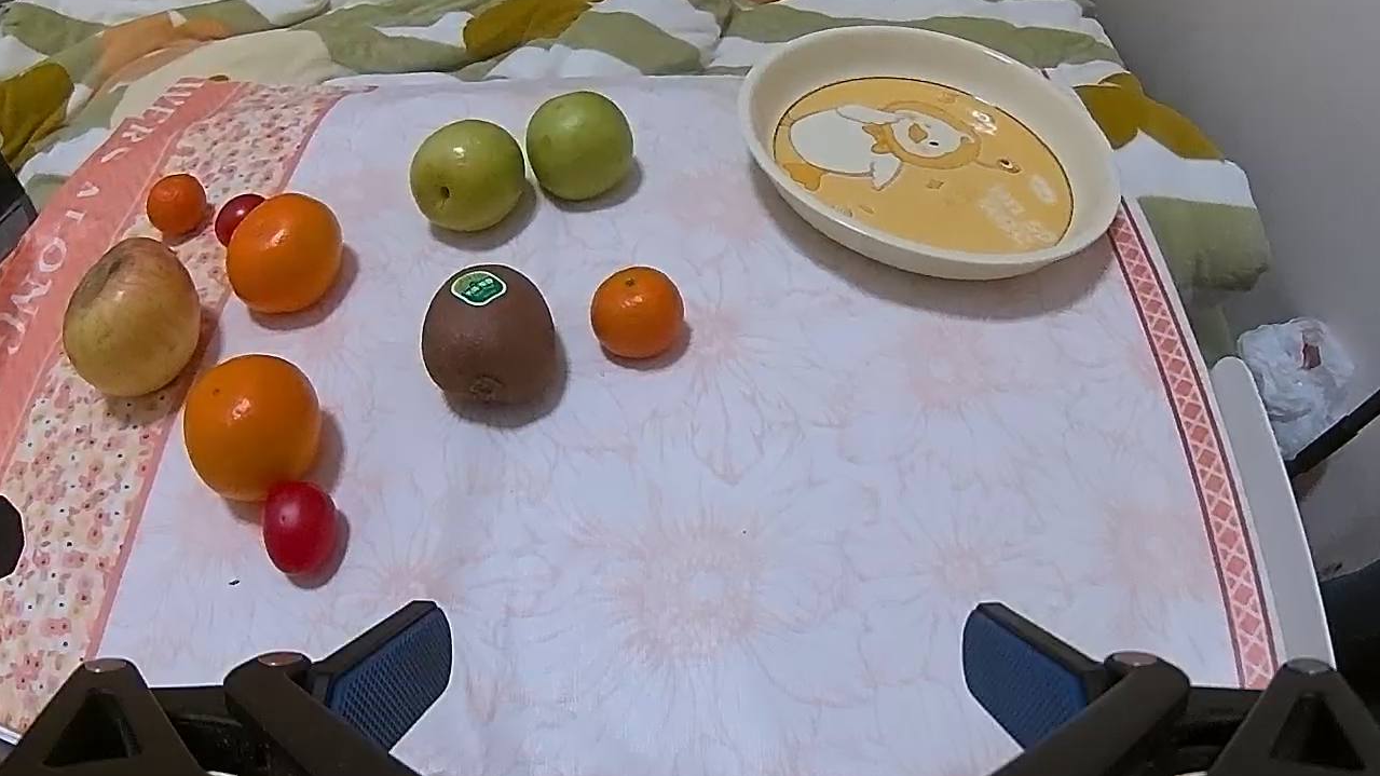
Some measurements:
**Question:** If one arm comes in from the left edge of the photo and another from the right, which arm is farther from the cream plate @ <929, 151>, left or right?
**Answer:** Left

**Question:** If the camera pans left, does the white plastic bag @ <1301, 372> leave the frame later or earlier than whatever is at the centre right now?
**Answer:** Earlier

